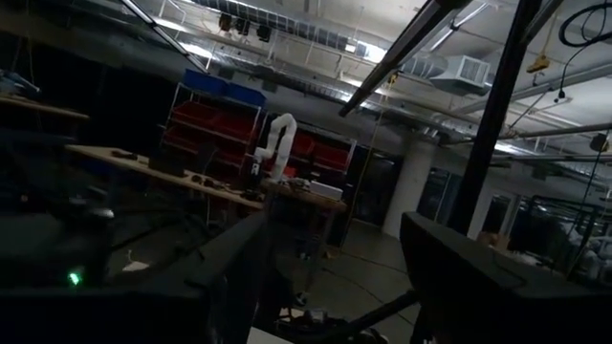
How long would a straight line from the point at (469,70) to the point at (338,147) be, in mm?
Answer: 1756 mm
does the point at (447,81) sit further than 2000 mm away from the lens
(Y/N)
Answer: Y
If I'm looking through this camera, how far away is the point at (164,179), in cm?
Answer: 268.6 cm
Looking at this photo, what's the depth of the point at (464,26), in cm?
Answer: 305.9 cm
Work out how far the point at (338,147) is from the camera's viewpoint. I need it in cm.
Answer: 404.5 cm
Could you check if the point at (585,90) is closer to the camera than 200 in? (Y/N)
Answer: Y
